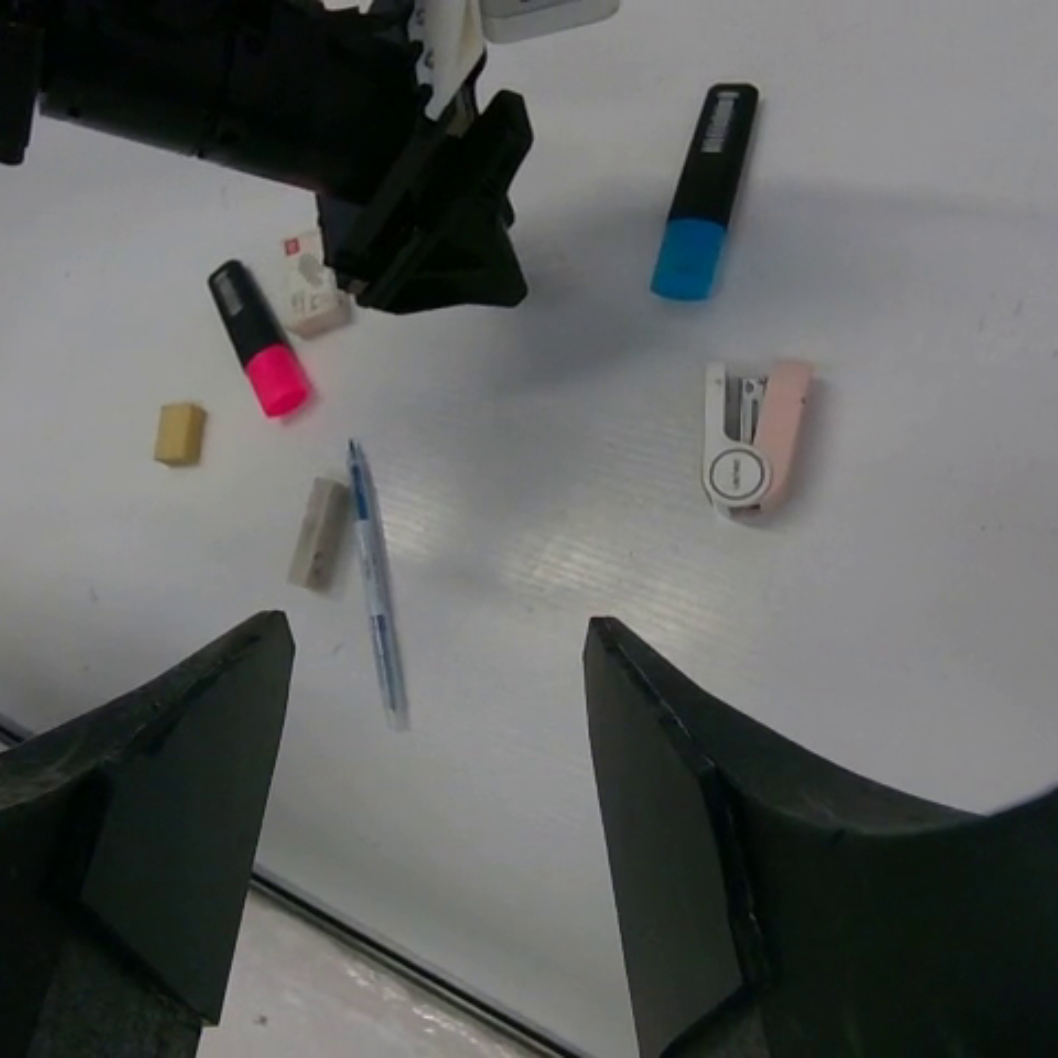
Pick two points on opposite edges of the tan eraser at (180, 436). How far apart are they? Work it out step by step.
Actual size ≈ 3.6 cm
Opposite edges: (176, 466), (185, 403)
Size in pixels = √((185 − 176)² + (466 − 403)²) = 64 px
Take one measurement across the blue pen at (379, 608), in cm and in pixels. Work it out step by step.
Actual size ≈ 14.4 cm
Opposite edges: (357, 443), (397, 731)
Size in pixels = √((397 − 357)² + (731 − 443)²) = 291 px
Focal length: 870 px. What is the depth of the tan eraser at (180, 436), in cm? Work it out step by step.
Distance from the camera = focal length × actual size / size in pixels = 870 × 3.6 / 64 = 48.9 cm
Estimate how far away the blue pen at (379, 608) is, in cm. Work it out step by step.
Distance from the camera = focal length × actual size / size in pixels = 870 × 14.4 / 291 = 43.1 cm
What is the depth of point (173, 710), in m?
0.097
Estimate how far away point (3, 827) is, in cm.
6.1
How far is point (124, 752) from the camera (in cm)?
8.5
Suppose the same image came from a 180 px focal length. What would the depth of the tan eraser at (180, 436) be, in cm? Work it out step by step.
Distance from the camera = focal length × actual size / size in pixels = 180 × 3.6 / 64 = 10.1 cm
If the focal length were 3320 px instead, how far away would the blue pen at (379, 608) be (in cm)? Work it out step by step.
Distance from the camera = focal length × actual size / size in pixels = 3320 × 14.4 / 291 = 164.3 cm
